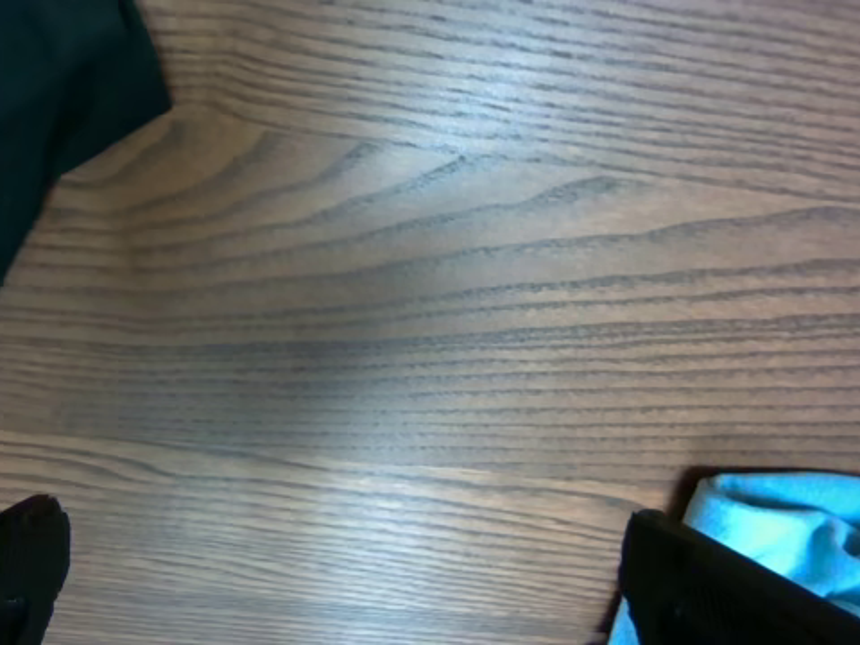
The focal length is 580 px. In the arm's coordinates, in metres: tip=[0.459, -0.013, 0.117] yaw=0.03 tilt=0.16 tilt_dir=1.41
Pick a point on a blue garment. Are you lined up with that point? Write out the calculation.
Blue garment: pixel (826, 527)
Where the gripper would land: (337, 317)
Offset right in the picture ≈ 0.187 m
Offset up in the picture ≈ -0.078 m
Picture right, in the arm's axes = (cos(yaw), sin(yaw)) = (cos(0.03), sin(0.03)) = (1.000, 0.030)
Picture up, in the arm's axes = (-sin(yaw), cos(yaw)) = (-0.030, 1.000)
Move = offset right × picture right + offset up × picture up = 0.187 × (1.000, 0.030) + (-0.078) × (-0.030, 1.000) = (0.189, -0.072) m
Goal = tip + move = (0.459, -0.013) + (0.189, -0.072) = (0.648, -0.085) m
Length of the move = √(0.189² + (-0.072)²) = 0.202 m
Lined up (within 0.02 m)? 0.202 ≥ 0.02, so no
